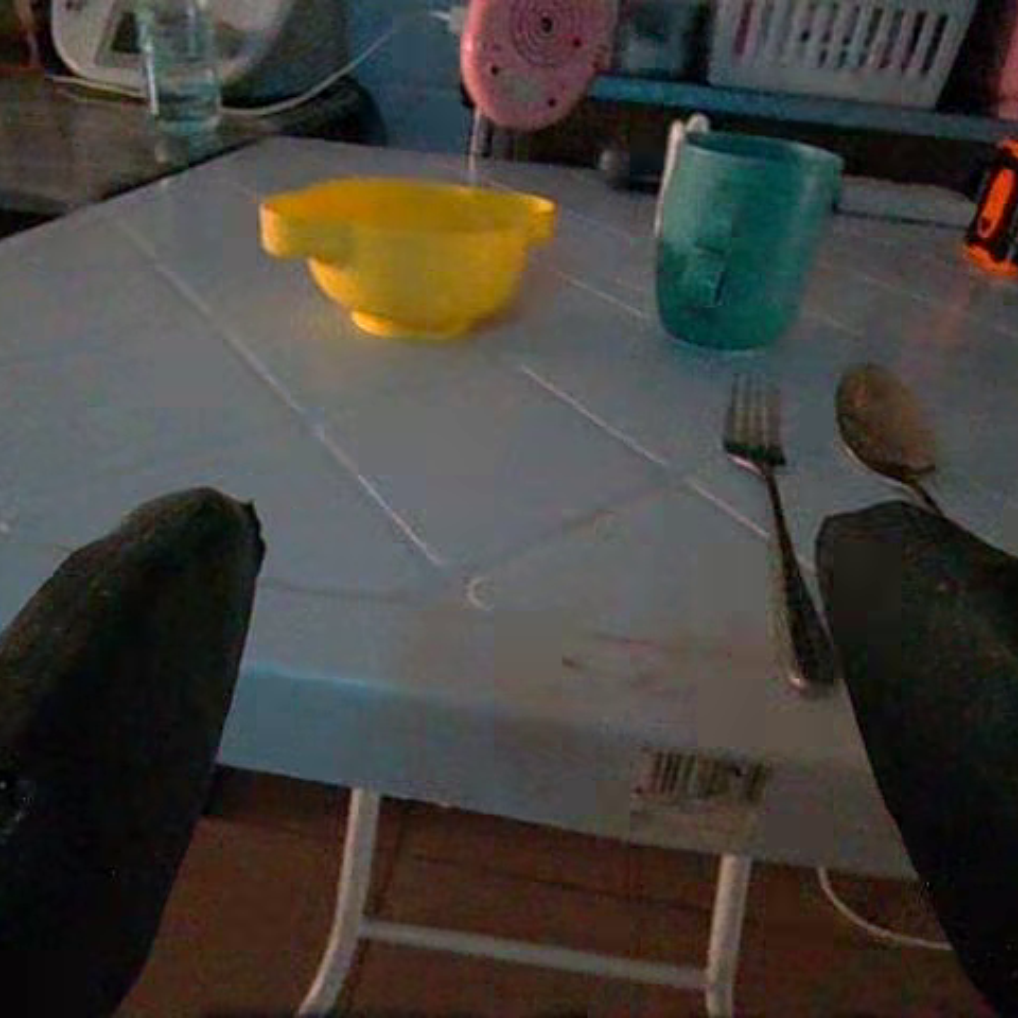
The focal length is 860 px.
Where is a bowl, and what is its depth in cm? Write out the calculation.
Location: (404, 253)
Edges: (266, 250), (526, 264)
Apparent span = √((526 - 266)² + (264 - 250)²) = 260 px
Physical span ≈ 11.1 cm
Depth = focal length × physical span / apparent span = 860 × 11.1 / 260 = 36.7 cm
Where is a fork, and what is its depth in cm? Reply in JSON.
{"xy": [798, 616], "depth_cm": 22.9}
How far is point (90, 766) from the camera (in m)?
0.063
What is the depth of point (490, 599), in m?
0.226
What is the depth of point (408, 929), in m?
0.747
